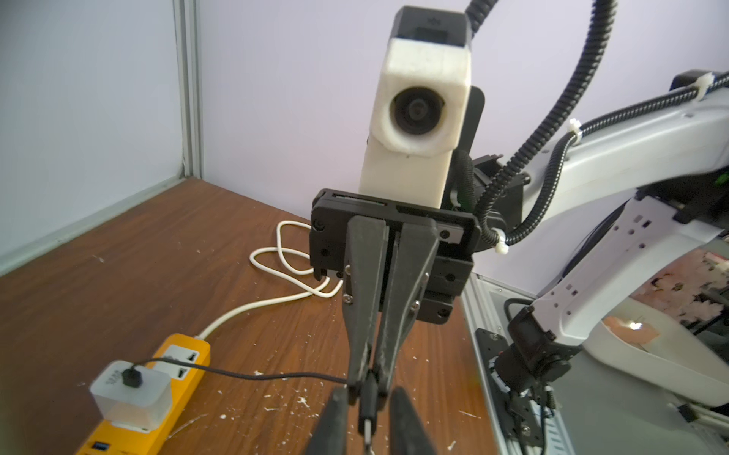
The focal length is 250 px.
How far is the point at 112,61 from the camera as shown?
39.0 centimetres

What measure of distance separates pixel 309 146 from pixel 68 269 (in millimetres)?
431

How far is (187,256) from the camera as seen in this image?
0.439 meters

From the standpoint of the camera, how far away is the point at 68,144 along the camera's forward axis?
37.0 centimetres

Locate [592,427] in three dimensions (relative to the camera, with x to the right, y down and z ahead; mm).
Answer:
(412, 303, 458)

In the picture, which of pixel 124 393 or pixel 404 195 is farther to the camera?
pixel 124 393

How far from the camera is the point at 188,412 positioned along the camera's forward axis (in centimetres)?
28.3

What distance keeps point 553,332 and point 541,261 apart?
0.317 m

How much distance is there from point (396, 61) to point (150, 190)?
2.085ft

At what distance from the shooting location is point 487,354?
19.15 inches

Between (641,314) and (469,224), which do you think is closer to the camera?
(469,224)

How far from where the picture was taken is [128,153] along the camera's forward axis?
0.464m

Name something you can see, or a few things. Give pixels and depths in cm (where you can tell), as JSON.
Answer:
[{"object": "black charging plug", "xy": [368, 402], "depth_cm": 9.4}, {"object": "orange power strip", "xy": [177, 378]}, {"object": "white cube charger", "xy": [130, 390], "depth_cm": 21.6}]

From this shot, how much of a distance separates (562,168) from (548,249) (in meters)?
0.493

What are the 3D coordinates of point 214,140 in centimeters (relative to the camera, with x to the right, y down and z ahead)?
(-34.7, -22.9, 58.8)

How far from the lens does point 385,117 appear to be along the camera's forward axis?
0.102 m

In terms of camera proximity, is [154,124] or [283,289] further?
[154,124]

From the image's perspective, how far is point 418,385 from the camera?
0.402 metres
